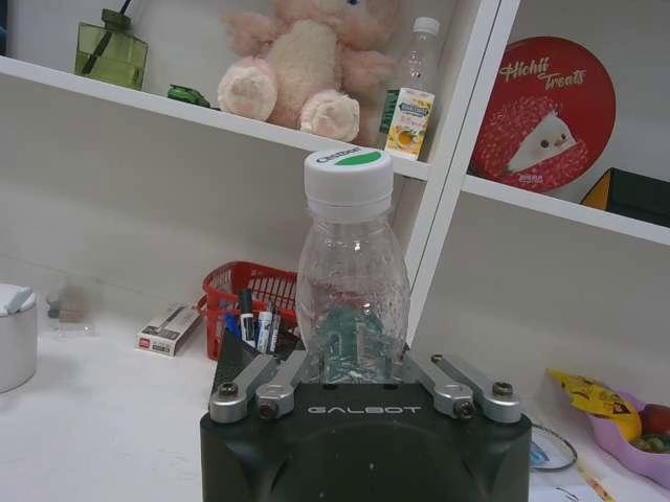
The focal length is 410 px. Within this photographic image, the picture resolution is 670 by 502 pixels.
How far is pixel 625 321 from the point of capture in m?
0.687

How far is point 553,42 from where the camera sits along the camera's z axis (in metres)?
0.542

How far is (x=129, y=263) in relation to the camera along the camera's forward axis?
726mm

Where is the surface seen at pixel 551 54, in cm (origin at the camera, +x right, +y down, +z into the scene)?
(29.5, -26.9, 54.5)

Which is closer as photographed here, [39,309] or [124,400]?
[124,400]

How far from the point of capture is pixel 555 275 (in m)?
0.679

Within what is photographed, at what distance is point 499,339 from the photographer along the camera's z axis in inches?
27.89

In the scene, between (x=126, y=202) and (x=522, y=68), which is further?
(x=126, y=202)

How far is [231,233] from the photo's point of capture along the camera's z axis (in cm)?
70.0

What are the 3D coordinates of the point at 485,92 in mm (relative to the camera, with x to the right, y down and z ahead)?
(157, -166, 416)

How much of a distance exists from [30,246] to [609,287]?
1015 millimetres

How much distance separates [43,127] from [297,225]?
467 mm

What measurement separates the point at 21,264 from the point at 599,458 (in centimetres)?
99.6

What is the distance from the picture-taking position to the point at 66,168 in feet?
2.301

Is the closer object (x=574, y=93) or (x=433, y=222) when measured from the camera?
(x=433, y=222)

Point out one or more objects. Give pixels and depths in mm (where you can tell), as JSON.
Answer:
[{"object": "small green toy car", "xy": [188, 94], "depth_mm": 512}, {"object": "clear plastic bottle", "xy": [352, 273]}]

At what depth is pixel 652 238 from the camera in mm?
437

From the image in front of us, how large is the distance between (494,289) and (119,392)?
0.576 m
